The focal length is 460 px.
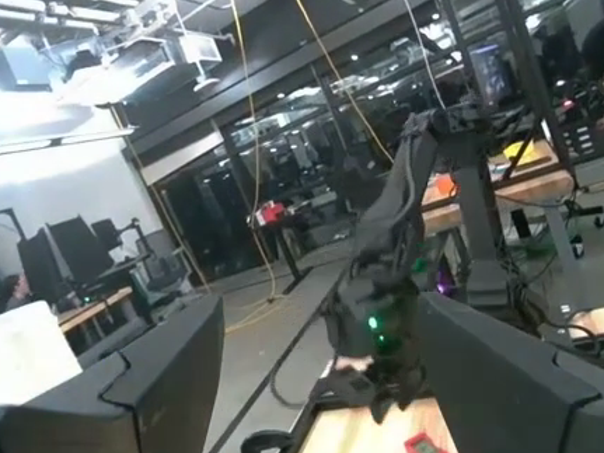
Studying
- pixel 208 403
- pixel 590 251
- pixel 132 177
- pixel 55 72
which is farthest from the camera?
pixel 132 177

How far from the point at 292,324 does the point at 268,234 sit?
1505 millimetres

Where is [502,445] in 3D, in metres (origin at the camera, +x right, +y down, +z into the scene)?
(0.033, 0.036, 0.074)

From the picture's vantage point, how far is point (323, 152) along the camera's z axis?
509.8 cm

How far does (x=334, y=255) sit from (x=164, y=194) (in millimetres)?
2272

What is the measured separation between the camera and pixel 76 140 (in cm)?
517.6

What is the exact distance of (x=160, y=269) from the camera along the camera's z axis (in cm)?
506.2

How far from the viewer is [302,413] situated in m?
0.82

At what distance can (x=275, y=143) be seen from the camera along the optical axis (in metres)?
5.22

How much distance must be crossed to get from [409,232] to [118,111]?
5.89 metres

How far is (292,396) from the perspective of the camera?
2.73m

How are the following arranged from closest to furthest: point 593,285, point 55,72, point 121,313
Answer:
point 593,285
point 121,313
point 55,72

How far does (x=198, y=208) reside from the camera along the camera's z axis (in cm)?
558.7

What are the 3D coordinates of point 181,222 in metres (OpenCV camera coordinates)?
(-1.526, -0.051, 5.683)

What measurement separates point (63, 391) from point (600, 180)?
464.5 centimetres

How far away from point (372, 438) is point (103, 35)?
180.72 inches

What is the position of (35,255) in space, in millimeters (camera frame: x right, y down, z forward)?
(-2296, 254, 3798)

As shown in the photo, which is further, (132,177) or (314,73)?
(132,177)

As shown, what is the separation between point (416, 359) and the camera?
55.6 centimetres

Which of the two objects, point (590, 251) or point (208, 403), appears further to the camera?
point (590, 251)

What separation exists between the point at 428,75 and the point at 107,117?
379.1cm

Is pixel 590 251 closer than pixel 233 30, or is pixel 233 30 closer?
pixel 590 251

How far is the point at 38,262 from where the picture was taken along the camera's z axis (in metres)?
3.79
